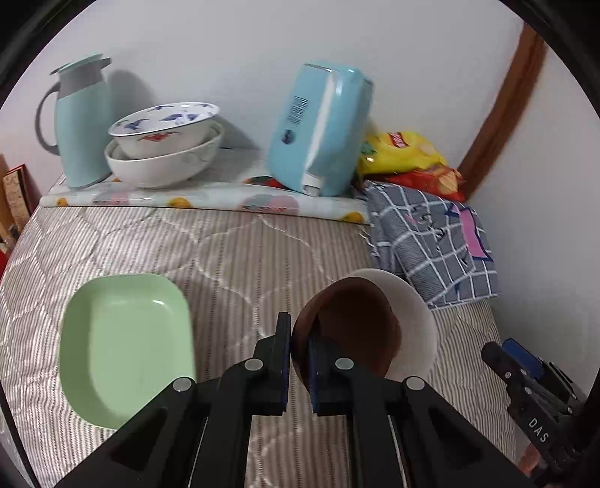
**Question:** Of the spot at pixel (207, 314) and the spot at pixel (227, 179), which one is farther from the camera?
**Answer:** The spot at pixel (227, 179)

**Question:** Say the depth of the spot at pixel (211, 265). [m] Round it.
**Answer:** Approximately 0.25 m

**Question:** Estimate the true distance between the spot at pixel (227, 179) and the spot at pixel (284, 228). [m] Round it.
**Answer:** Approximately 0.14 m

